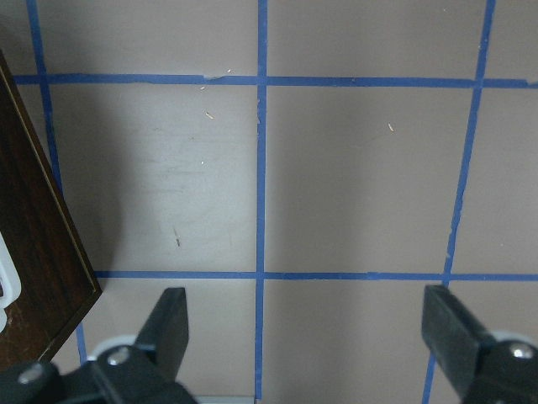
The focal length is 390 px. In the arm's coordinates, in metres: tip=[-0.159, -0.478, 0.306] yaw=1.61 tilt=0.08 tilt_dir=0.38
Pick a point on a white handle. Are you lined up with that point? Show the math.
White handle: pixel (10, 281)
Where the gripper would land: (284, 159)
Gap right in the picture ≈ -0.220 m
Gap up in the picture ≈ -0.061 m
Picture right, in the arm's axes = (cos(yaw), sin(yaw)) = (cos(1.61), sin(1.61)) = (-0.039, 0.999)
Picture up, in the arm's axes = (-sin(yaw), cos(yaw)) = (-0.999, -0.039)
Move = gap right × picture right + gap up × picture up = -0.220 × (-0.039, 0.999) + (-0.061) × (-0.999, -0.039) = (0.070, -0.217) m
Target = tip + move = (-0.159, -0.478) + (0.070, -0.217) = (-0.089, -0.695) m
Distance to move = √(0.070² + (-0.217)²) = 0.228 m
Lined up (within 0.02 m)? 0.228 ≥ 0.02, so no
